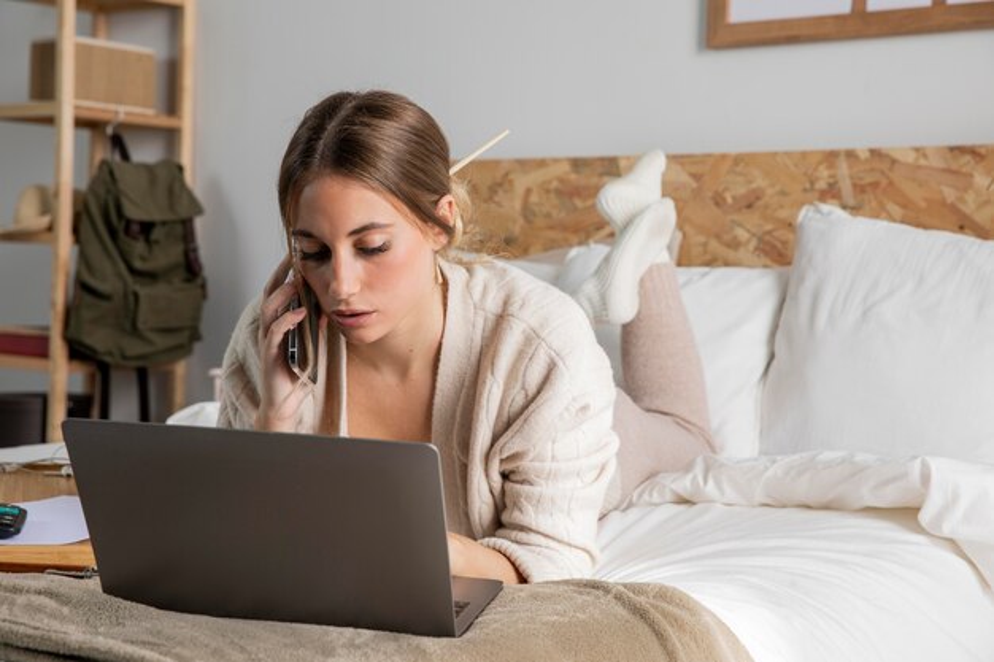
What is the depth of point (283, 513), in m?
1.128
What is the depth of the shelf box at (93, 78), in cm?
360.7
